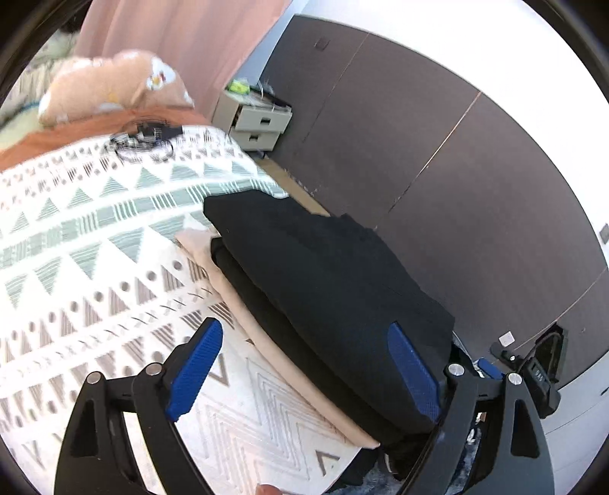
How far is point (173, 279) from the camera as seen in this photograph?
30.8cm

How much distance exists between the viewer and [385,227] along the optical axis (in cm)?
122.8

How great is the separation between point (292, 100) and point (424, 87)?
0.864 metres

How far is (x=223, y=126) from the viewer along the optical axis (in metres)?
1.153

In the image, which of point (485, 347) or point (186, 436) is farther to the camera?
point (485, 347)

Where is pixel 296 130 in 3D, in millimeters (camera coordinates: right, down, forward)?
(-39, -839, 1381)

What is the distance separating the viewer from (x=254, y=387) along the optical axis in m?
0.256

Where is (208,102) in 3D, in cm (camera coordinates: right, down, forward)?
(-57.3, -95.5, 112.2)

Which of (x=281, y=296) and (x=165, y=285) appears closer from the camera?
(x=281, y=296)

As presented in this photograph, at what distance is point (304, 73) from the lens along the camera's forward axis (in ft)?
3.897

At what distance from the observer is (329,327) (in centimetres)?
22.1

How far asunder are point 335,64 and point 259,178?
1.123 m

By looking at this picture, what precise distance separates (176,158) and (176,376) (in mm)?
567

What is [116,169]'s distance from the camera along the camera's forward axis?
1.217ft

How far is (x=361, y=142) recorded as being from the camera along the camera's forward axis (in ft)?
3.791

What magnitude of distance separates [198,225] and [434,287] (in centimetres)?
121.4
